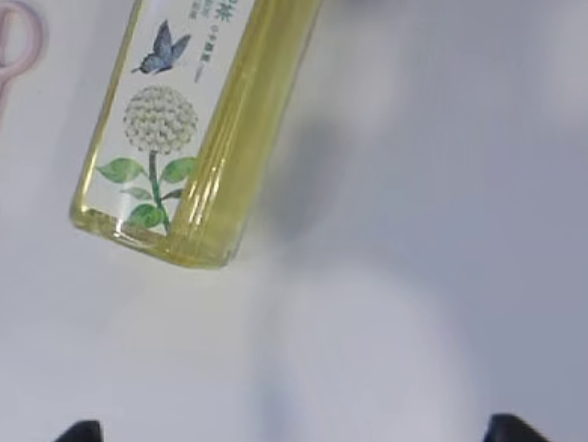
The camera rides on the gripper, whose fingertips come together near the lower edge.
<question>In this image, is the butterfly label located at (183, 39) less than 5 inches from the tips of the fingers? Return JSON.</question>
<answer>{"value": false}</answer>
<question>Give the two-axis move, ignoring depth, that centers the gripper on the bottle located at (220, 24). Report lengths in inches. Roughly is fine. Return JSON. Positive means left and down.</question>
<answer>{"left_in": 1, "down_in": -2}</answer>
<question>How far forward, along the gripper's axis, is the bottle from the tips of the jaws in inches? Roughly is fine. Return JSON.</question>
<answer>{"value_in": 7}</answer>
